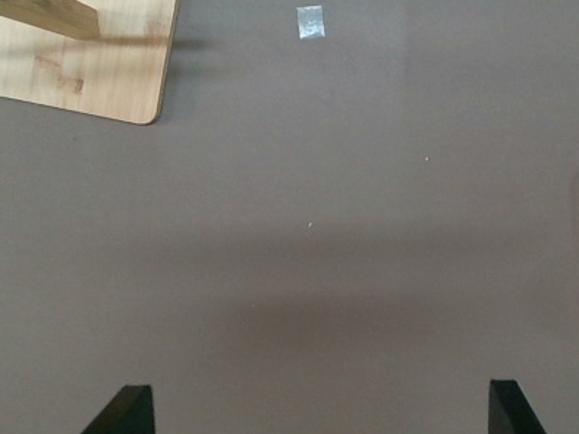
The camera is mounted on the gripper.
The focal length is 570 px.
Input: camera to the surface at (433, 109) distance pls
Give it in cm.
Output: approximately 53.7 centimetres
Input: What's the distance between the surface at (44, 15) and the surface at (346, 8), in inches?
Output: approximately 10.1 inches
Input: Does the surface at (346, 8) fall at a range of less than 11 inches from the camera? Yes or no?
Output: no
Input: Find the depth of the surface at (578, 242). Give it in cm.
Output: approximately 55.2 centimetres
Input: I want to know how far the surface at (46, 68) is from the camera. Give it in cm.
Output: approximately 54.2 centimetres
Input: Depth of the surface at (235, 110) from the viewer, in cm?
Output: approximately 54.8 centimetres
